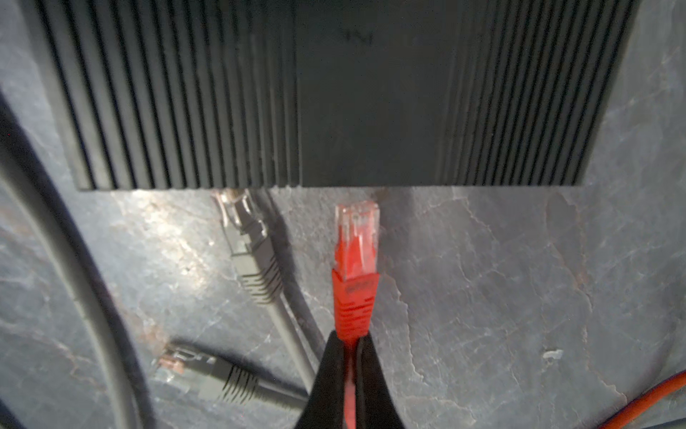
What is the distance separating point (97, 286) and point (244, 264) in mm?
61

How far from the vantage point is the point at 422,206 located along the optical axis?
102mm

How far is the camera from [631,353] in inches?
6.30

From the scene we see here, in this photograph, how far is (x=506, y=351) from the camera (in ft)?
0.46

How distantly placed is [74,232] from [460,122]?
5.14 inches

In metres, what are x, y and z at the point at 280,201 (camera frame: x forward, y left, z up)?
(0.092, 0.025, 0.002)

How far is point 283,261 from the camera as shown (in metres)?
0.10

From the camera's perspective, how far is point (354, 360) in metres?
0.08

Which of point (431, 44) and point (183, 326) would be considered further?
point (183, 326)

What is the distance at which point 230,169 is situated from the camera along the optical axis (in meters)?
0.06

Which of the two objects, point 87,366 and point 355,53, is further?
point 87,366

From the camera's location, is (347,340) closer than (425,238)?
Yes

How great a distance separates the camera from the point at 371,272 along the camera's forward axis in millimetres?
75

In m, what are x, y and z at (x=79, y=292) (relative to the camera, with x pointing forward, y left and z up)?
(0.085, 0.095, -0.028)

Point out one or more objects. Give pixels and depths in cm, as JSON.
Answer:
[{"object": "grey plug", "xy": [241, 230], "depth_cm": 8.1}, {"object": "red plug", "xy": [356, 252], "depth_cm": 7.3}]

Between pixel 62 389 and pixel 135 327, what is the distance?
42 mm

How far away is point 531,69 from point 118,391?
0.18 metres

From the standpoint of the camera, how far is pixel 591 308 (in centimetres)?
13.9
